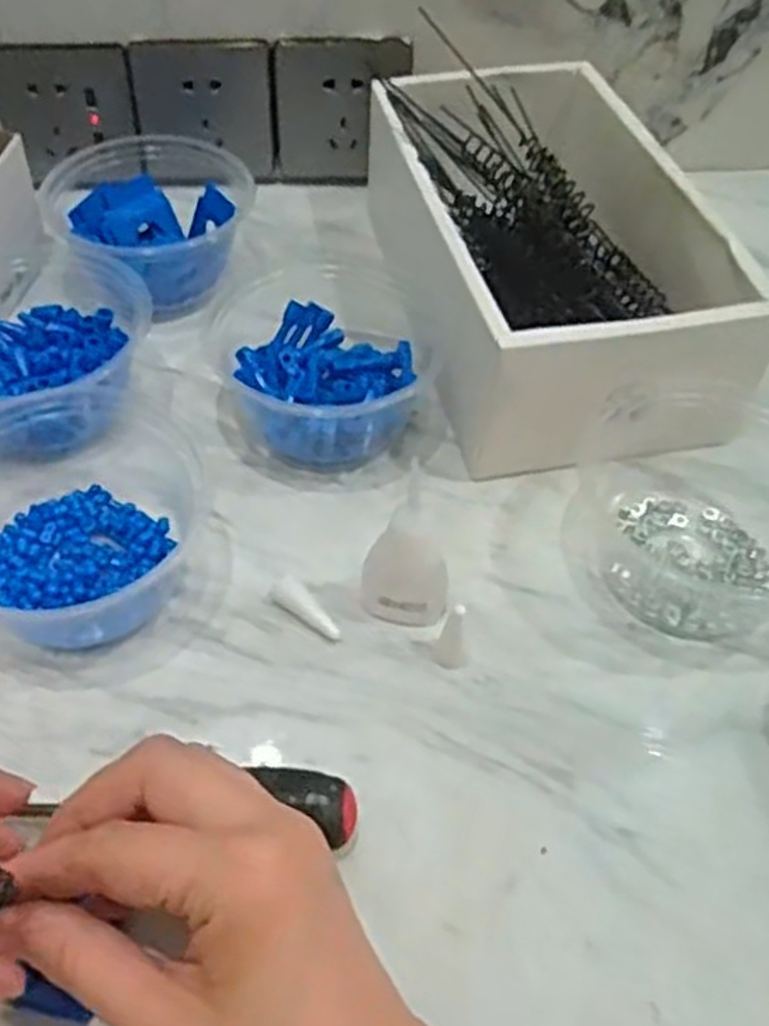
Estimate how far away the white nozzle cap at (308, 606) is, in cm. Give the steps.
Edges: (271, 587), (341, 637)
Physical size ≈ 3.7 cm
Size in the image = sqrt((341 - 271)^2 + (637 - 587)^2) = 86 px
Focal length ≈ 930 px
Depth = focal length * physical size / size in the image = 930 * 3.7 / 86 = 40.0 cm
